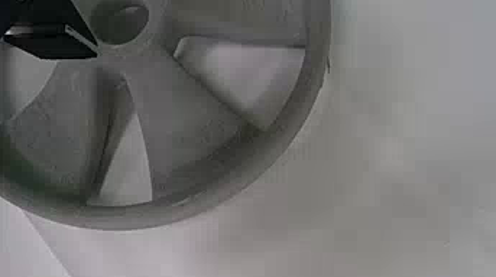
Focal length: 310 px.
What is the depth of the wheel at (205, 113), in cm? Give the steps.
True size ~ 21.1 cm
Opposite edges: (19, 113), (308, 113)
Size in the image = 308 - 19 = 289 px
Distance from the camera = focal length * true size / size in the image = 310 * 21.1 / 289 = 22.6 cm
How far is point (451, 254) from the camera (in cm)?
21.3
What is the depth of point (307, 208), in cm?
22.5
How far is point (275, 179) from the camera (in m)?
0.23
